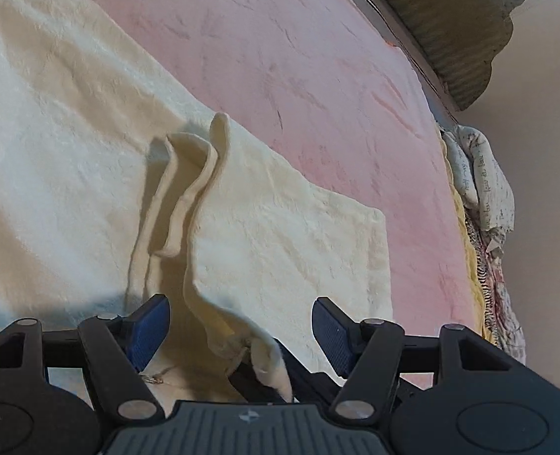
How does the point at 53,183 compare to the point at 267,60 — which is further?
the point at 267,60

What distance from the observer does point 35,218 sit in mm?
128

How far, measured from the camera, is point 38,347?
2.90 inches

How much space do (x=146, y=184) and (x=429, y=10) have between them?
1777 millimetres

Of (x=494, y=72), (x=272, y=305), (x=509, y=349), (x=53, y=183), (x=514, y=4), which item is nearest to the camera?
(x=53, y=183)

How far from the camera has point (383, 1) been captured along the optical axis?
142.9cm

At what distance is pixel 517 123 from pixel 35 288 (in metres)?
2.449

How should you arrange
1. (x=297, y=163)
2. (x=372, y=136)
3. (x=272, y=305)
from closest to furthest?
(x=272, y=305)
(x=297, y=163)
(x=372, y=136)

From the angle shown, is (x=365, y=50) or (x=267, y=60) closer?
(x=267, y=60)

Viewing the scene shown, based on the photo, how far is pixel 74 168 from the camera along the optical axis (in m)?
0.148

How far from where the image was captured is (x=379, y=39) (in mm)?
747

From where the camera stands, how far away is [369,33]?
700mm

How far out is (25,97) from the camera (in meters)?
0.130

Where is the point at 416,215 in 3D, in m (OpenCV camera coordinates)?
(0.206, -0.017, 0.537)

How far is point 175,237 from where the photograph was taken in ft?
0.587

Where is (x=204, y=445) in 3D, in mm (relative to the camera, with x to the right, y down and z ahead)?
(-11, 35, 52)

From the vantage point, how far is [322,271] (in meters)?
0.269

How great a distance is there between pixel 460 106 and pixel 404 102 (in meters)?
1.795

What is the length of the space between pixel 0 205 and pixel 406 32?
191.4 cm

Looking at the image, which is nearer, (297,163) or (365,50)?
(297,163)

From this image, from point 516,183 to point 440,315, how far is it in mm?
1793

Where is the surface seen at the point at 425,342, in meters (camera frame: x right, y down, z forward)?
(0.042, 0.033, 0.097)

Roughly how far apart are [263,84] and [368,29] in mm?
532
